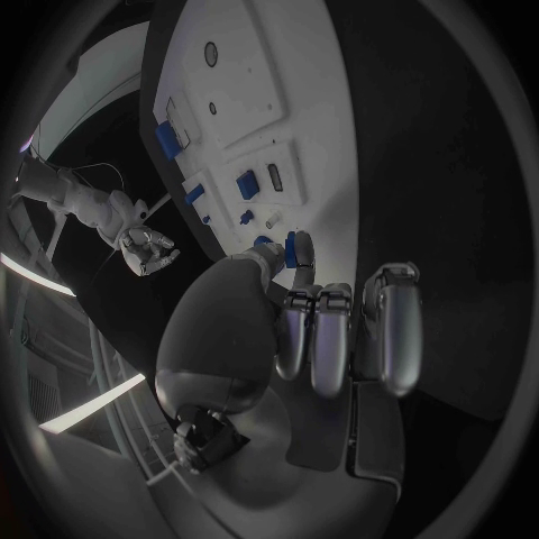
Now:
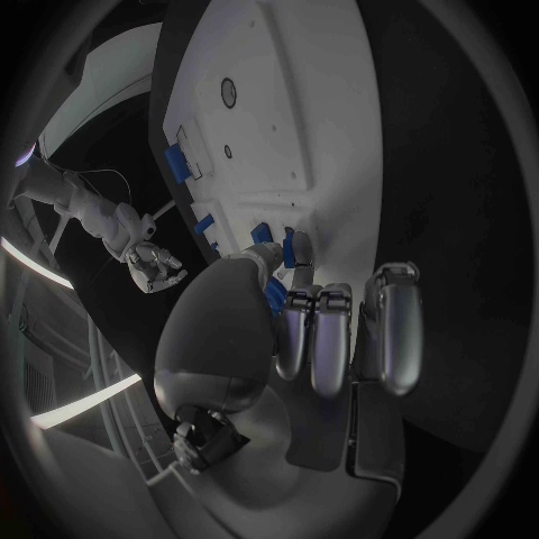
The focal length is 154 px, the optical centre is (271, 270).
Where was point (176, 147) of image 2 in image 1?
[166, 124]
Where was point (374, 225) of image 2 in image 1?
[350, 136]
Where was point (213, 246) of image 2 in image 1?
[205, 220]
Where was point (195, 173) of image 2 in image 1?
[184, 140]
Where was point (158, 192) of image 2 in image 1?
[152, 186]
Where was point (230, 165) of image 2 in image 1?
[215, 121]
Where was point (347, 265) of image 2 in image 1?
[331, 192]
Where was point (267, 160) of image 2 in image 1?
[247, 102]
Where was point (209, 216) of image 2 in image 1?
[199, 186]
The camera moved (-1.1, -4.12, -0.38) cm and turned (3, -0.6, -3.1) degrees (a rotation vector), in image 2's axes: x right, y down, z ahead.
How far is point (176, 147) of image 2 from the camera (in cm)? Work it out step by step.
Match in image 1: (166, 124)
Lens distortion: too large to triangulate
Estimated depth: about 21.5 cm
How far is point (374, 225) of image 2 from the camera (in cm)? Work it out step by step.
Match in image 1: (350, 136)
Lens distortion: too large to triangulate
Estimated depth: about 8.8 cm
